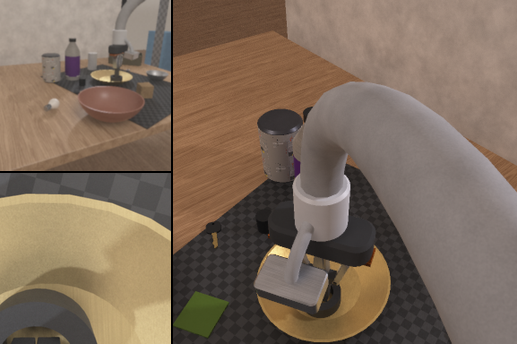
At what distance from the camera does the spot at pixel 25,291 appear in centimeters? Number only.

10.1

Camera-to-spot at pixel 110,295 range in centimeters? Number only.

10.8

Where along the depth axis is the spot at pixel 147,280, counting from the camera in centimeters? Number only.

10.0

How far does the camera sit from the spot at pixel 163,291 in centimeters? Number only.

10.1

